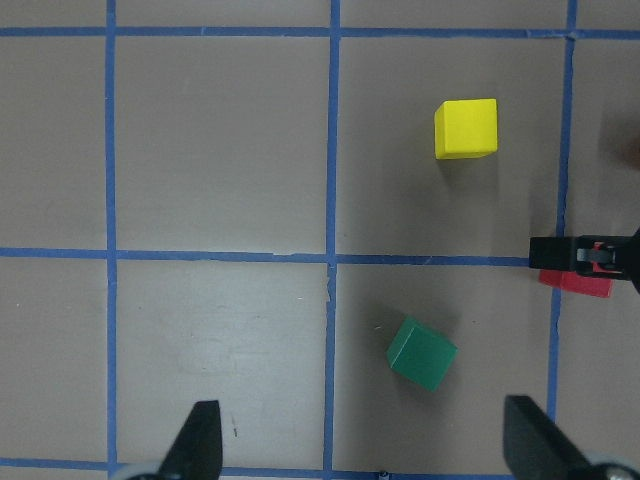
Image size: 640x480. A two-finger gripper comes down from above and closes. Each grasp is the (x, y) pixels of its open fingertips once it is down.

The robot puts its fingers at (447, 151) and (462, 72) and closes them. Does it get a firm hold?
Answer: No

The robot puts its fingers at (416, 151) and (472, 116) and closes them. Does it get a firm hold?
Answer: No

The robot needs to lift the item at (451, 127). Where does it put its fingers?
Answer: [[455, 175], [469, 88]]

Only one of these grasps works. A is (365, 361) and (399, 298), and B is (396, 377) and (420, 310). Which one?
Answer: B

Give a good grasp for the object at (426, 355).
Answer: [[401, 385], [436, 313]]

